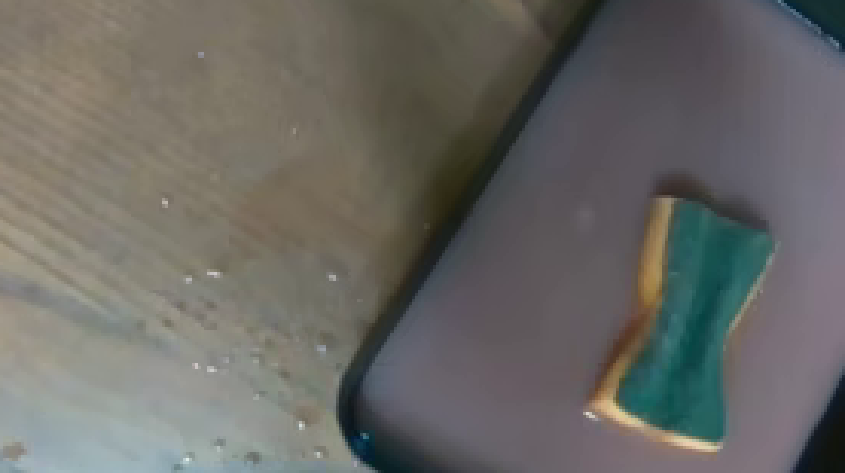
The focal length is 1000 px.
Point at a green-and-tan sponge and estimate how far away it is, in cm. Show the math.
Position in the image: (700, 267)
Endpoints: (653, 435), (720, 219)
Apparent size = √((720 - 653)² + (435 - 219)²) = 226 px
Physical size ≈ 9.0 cm
Depth = focal length × physical size / apparent size = 1000 × 9.0 / 226 = 39.8 cm
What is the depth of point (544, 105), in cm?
41.1
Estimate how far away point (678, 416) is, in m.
0.392
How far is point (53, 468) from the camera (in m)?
0.359
